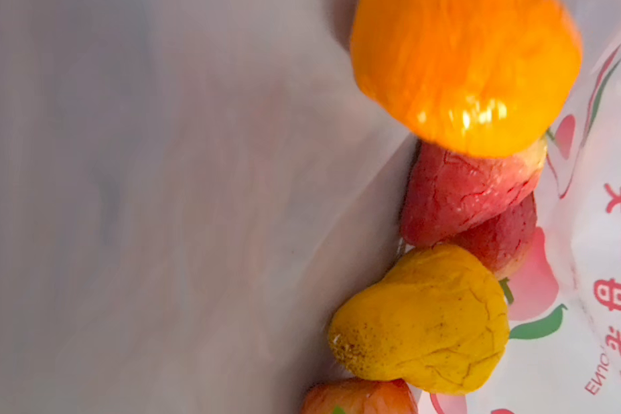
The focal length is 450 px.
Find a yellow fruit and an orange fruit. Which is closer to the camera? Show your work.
Yellow fruit: pixel (420, 330), depth ≈ 18.7 cm
Orange fruit: pixel (465, 37), depth ≈ 9.7 cm
Depths: 9.7 < 18.7
Answer: orange fruit
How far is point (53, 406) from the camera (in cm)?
10.3
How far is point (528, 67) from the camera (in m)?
0.103
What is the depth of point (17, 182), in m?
0.078
